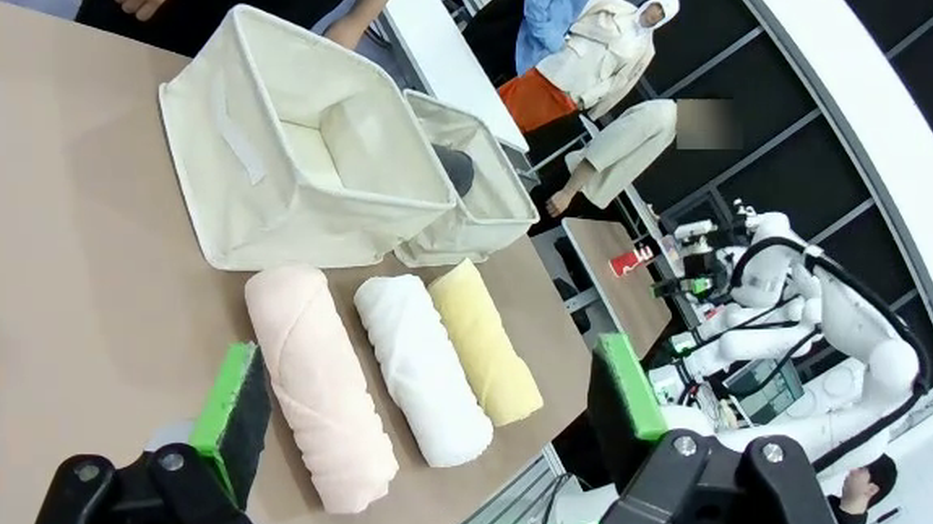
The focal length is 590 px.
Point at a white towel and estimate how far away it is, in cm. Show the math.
Position in the image: (427, 383)
Endpoints: (377, 277), (466, 461)
Apparent size = √((466 − 377)² + (461 − 277)²) = 204 px
Actual size ≈ 21.3 cm
Distance = focal length × actual size / apparent size = 590 × 21.3 / 204 = 61.6 cm
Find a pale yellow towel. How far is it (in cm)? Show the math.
Position in the image: (503, 383)
Endpoints: (448, 274), (521, 419)
Apparent size = √((521 − 448)² + (419 − 274)²) = 162 px
Actual size ≈ 20.6 cm
Distance = focal length × actual size / apparent size = 590 × 20.6 / 162 = 75.0 cm
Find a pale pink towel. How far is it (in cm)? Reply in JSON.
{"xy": [318, 383], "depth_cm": 45.2}
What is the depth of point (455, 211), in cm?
74.1
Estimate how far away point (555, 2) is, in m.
1.91
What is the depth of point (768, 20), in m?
3.50
